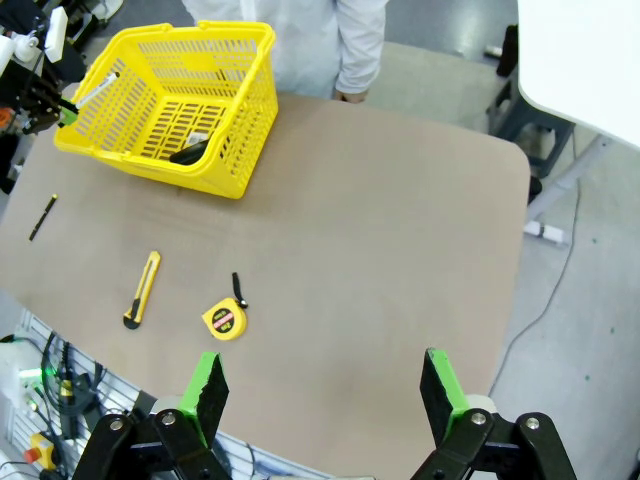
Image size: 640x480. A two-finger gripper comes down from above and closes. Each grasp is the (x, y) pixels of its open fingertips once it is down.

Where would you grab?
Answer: [[228, 346], [235, 292]]

